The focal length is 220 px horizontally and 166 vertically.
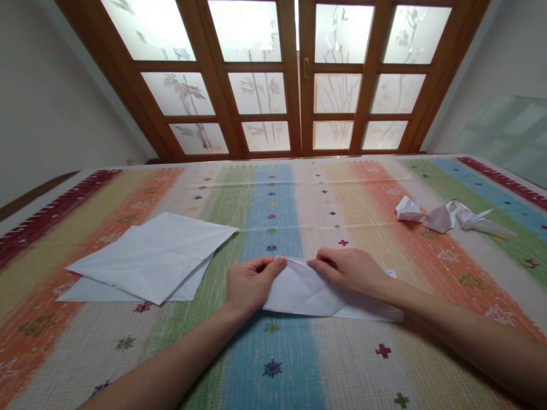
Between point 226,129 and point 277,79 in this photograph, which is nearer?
point 277,79

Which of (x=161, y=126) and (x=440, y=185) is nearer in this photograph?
(x=440, y=185)

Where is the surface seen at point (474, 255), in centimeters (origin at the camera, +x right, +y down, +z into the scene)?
(39.8, 13.0, 35.8)

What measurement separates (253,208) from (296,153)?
190.1 centimetres

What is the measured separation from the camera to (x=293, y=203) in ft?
1.87

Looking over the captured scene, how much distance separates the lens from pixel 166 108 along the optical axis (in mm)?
1984

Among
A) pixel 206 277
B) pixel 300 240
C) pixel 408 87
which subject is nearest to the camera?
pixel 206 277

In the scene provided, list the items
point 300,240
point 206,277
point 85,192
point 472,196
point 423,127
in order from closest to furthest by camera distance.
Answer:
point 206,277
point 300,240
point 472,196
point 85,192
point 423,127

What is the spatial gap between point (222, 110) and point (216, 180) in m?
1.57

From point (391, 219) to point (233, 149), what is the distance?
2.10 metres

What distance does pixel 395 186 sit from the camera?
60.3 centimetres

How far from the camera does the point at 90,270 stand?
446 mm

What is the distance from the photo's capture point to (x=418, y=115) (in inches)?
73.41

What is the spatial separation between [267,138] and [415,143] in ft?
4.88

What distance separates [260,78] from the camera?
5.920ft

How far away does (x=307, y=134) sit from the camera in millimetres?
2155

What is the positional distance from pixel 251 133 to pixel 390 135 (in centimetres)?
133.4

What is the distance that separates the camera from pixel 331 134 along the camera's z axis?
7.037ft

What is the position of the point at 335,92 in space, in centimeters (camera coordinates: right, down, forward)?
(51.8, -121.1, 182.6)

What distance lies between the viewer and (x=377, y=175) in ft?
2.19

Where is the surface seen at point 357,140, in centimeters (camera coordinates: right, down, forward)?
(84.3, -84.6, 212.9)

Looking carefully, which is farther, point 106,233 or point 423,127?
point 423,127

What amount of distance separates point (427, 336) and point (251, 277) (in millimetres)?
265
